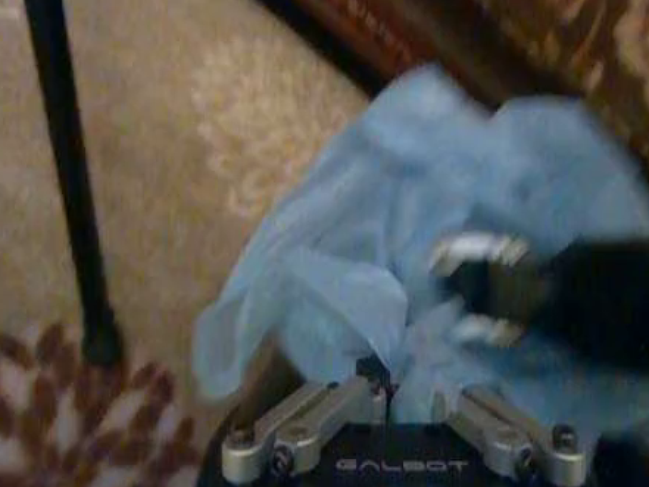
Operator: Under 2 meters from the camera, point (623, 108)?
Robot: yes
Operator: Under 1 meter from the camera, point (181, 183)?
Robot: yes
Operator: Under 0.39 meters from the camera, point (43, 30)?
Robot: yes
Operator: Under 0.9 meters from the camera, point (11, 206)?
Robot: yes
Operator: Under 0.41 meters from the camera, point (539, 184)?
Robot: yes
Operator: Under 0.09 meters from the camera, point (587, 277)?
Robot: no
